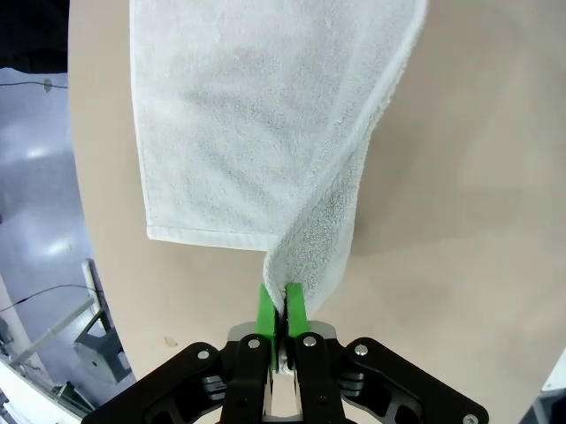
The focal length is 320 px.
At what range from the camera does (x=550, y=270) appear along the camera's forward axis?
8.96 inches

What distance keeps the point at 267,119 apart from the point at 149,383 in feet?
0.707

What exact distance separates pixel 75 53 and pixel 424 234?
408 millimetres

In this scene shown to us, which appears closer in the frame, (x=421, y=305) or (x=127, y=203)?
(x=421, y=305)

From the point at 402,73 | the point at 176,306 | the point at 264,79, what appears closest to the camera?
the point at 402,73

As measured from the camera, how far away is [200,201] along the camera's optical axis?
0.294 metres

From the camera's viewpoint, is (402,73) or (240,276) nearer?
(402,73)

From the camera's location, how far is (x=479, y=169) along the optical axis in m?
0.221

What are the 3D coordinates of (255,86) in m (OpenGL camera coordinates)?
(-0.022, 0.107, -0.245)

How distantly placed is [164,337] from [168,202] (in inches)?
7.55

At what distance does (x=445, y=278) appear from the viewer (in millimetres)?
259

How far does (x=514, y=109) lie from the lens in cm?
19.7

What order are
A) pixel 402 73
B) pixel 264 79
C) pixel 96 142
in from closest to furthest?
pixel 402 73 < pixel 264 79 < pixel 96 142

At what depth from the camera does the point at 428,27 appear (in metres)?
0.196

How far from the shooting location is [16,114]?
1.412 m

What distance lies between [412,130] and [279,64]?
0.115 m

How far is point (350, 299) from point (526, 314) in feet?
0.625

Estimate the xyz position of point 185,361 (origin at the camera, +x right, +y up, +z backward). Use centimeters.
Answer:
(-3.1, -4.6, -9.3)

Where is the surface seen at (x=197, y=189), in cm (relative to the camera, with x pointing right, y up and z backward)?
(-7.8, 2.6, -29.0)

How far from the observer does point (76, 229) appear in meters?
1.535

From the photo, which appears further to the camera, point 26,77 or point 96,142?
point 26,77

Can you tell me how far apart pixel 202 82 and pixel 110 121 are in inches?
4.63

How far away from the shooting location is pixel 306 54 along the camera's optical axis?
8.92 inches
